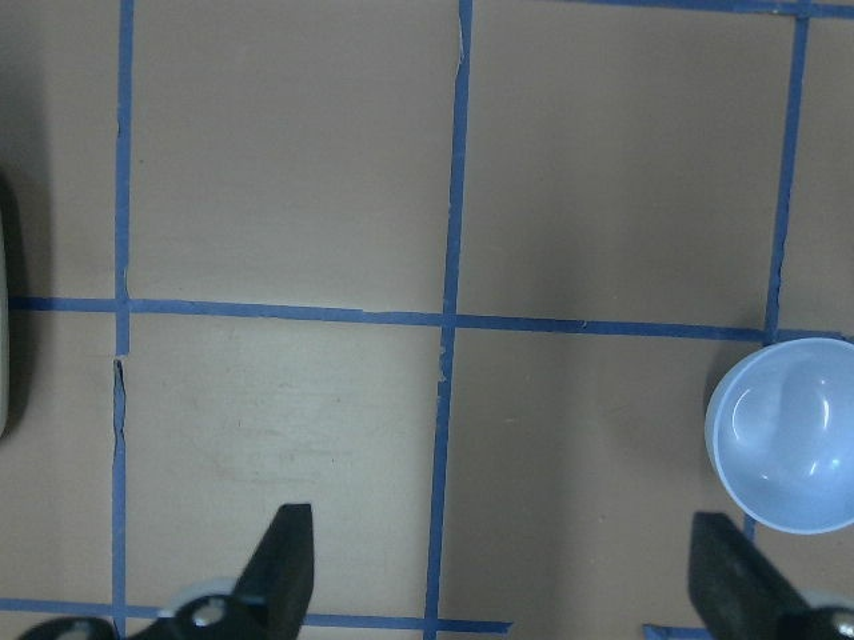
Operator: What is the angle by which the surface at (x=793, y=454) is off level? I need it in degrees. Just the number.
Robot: 19
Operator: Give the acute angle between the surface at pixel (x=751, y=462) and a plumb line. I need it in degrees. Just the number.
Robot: 73
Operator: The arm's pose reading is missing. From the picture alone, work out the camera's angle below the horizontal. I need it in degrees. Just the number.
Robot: 85
